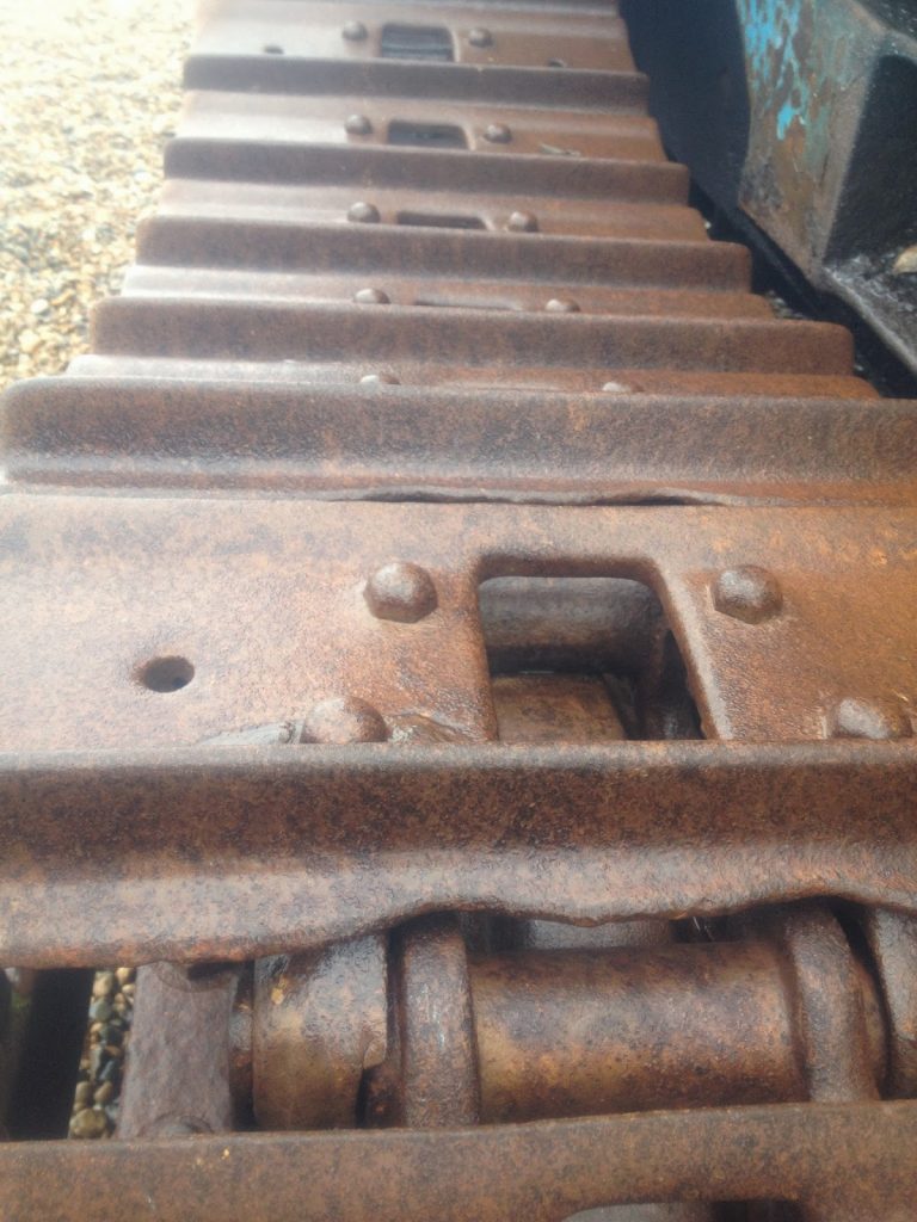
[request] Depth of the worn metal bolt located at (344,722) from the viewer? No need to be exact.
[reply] roughly 59cm
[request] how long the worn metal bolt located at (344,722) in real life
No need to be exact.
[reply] roughly 3cm
